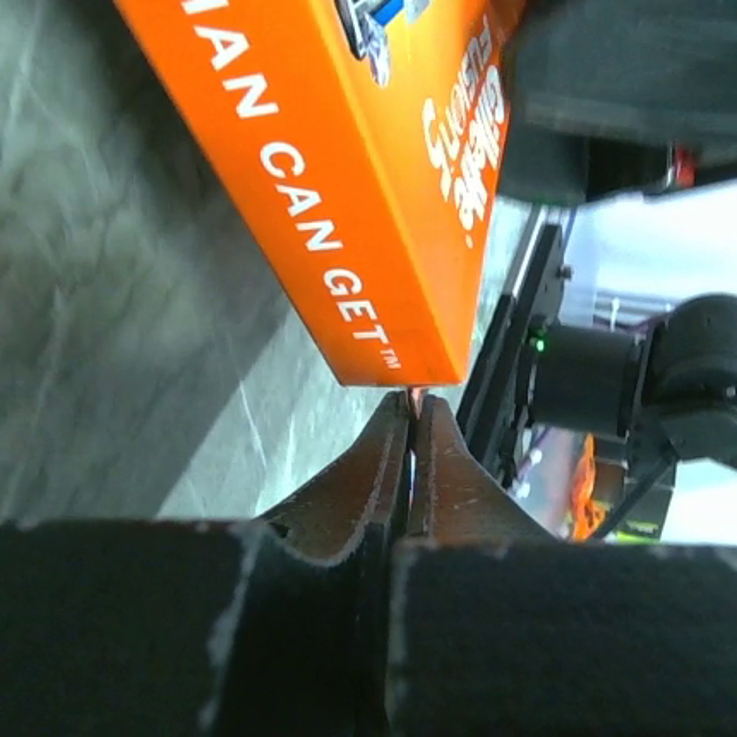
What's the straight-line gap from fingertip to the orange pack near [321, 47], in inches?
3.5 in.
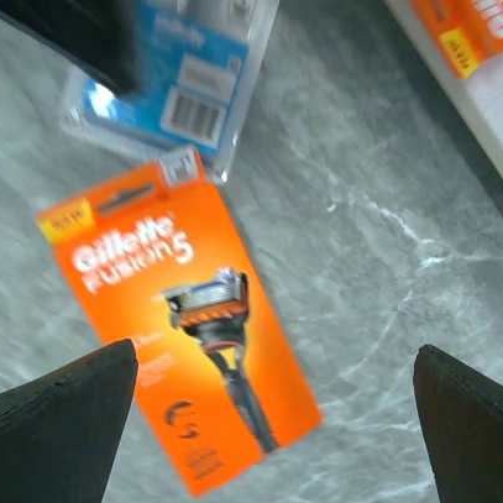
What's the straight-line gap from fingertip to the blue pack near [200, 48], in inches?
8.4 in.
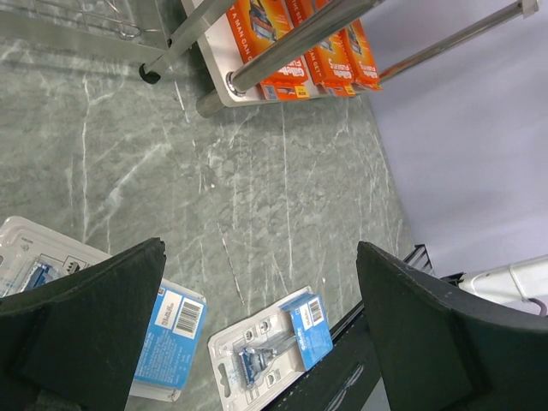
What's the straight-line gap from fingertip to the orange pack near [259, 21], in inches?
14.2 in.
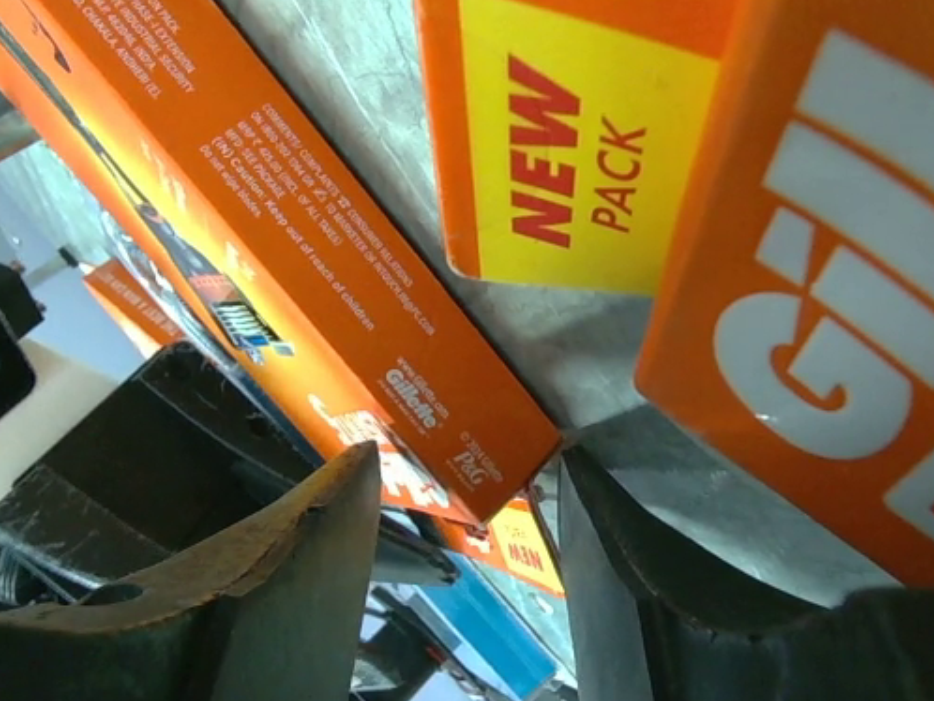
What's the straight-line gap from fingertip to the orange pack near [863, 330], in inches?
4.4 in.
